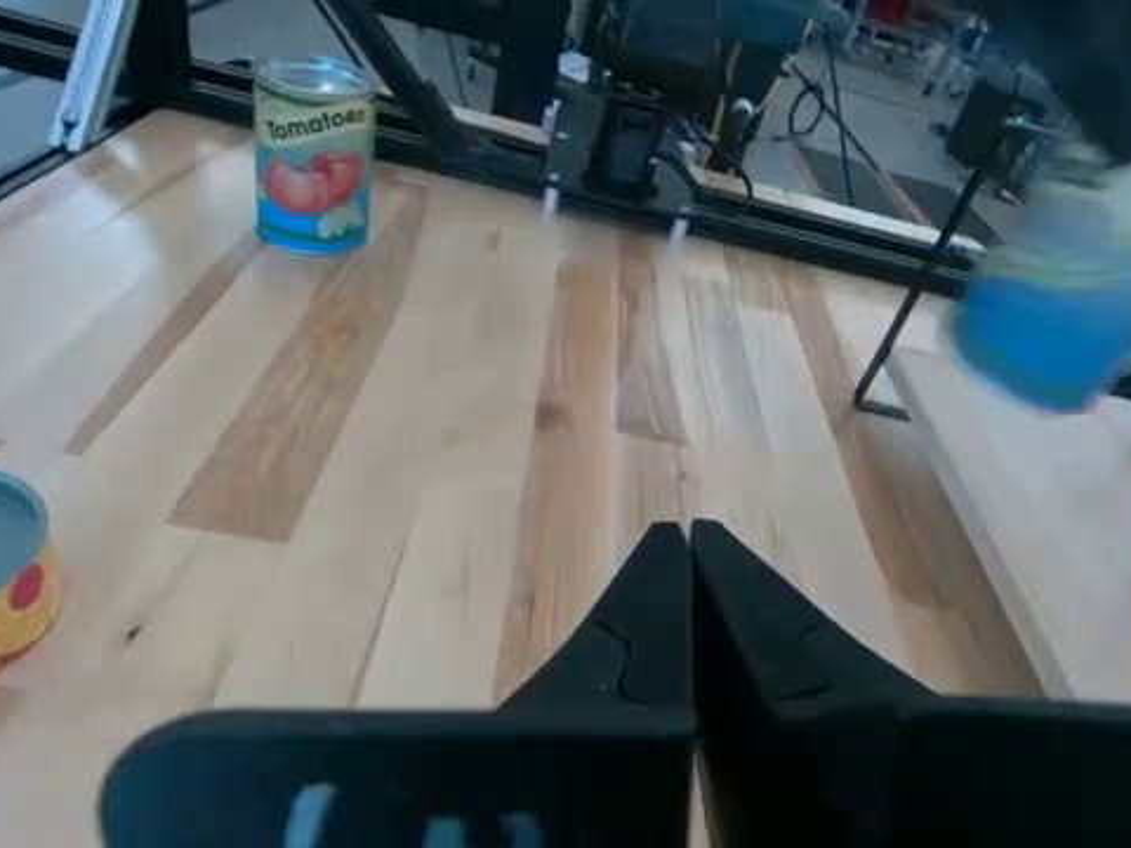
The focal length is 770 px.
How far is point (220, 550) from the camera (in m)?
0.29
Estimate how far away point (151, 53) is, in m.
0.56
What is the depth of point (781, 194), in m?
0.75
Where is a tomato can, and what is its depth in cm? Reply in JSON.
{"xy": [316, 116], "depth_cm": 42.4}
